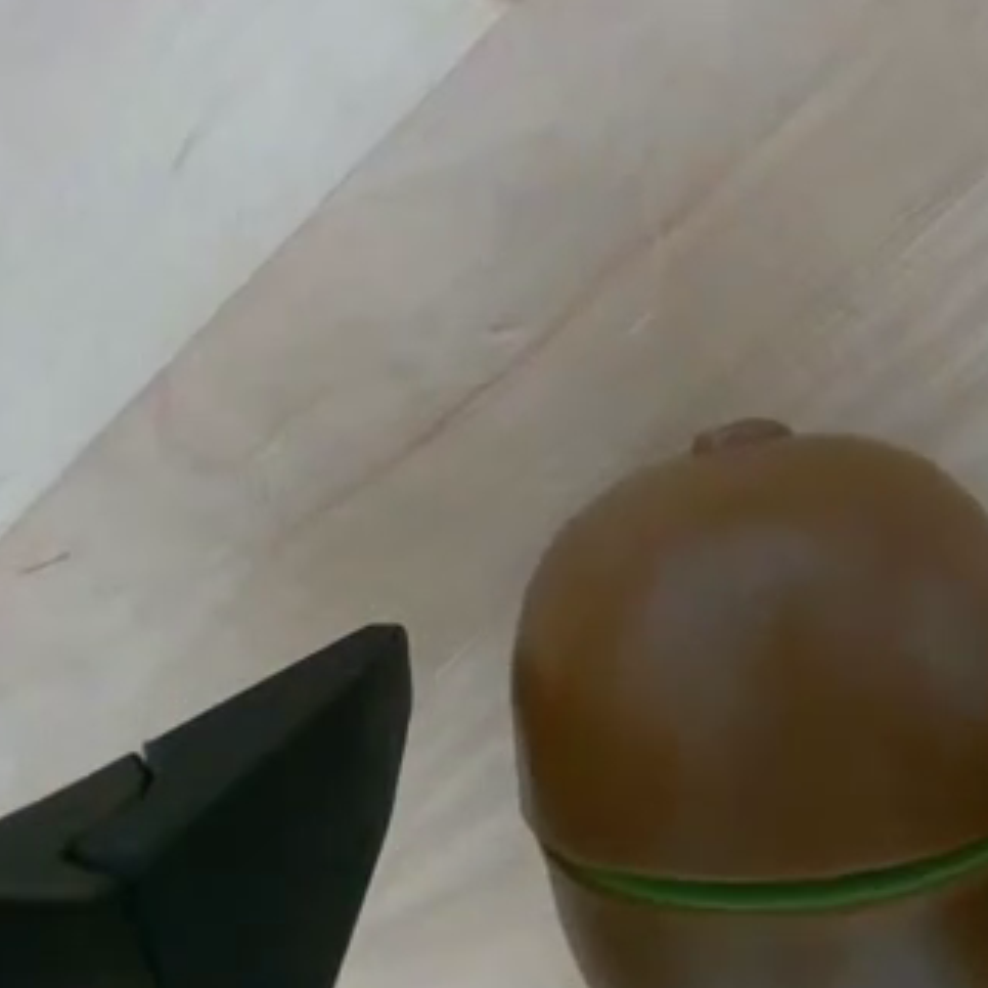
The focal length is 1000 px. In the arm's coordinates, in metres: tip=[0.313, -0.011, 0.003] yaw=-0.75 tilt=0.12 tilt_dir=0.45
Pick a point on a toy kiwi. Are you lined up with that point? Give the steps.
Toy kiwi: at (796, 759)
Where the gripper would land: (728, 676)
Error right in the image ≈ 0.002 m
Error up in the image ≈ 0.004 m
Image right, in the arm's axes = (cos(yaw), sin(yaw)) = (cos(-0.75), sin(-0.75)) = (0.732, -0.682)
Image up, in the arm's axes = (-sin(yaw), cos(yaw)) = (0.682, 0.732)
Move = error right · image right + error up · image up = 0.002 · (0.732, -0.682) + 0.004 · (0.682, 0.732) = (0.004, 0.002) m
New position = tip + move = (0.313, -0.011) + (0.004, 0.002) = (0.317, -0.009) m
Distance to move = √(0.004² + 0.002²) = 0.004 m
Lined up (within 0.02 m)? 0.004 < 0.02, so yes
